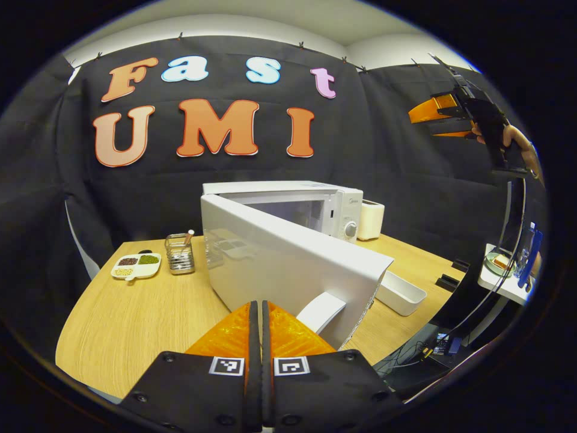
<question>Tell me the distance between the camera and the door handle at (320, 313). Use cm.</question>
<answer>12.5 centimetres</answer>
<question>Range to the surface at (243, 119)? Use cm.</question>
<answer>75.7 centimetres</answer>
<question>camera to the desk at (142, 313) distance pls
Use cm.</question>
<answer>28.3 centimetres</answer>
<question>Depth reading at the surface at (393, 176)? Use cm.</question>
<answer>111.1 centimetres</answer>
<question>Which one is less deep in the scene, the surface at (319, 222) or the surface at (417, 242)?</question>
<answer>The surface at (319, 222)</answer>
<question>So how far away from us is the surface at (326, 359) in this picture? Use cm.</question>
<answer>6.4 centimetres</answer>
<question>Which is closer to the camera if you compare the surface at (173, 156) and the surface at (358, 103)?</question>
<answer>The surface at (173, 156)</answer>
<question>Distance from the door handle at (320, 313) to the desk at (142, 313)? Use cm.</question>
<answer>41.0 centimetres</answer>
